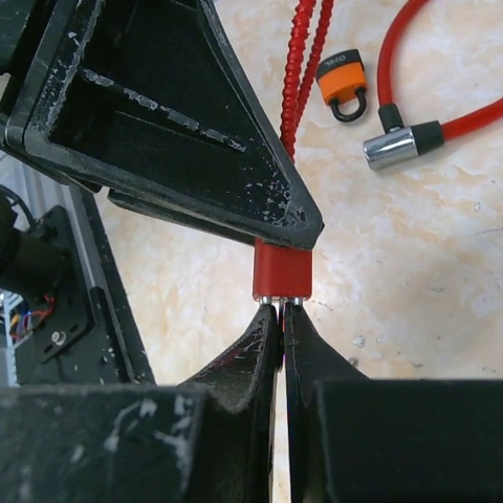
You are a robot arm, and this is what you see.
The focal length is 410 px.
For the fingertips to be even with the orange padlock, the arm must advance 28.9cm.
With respect to the fingers, the orange padlock is located on the right.
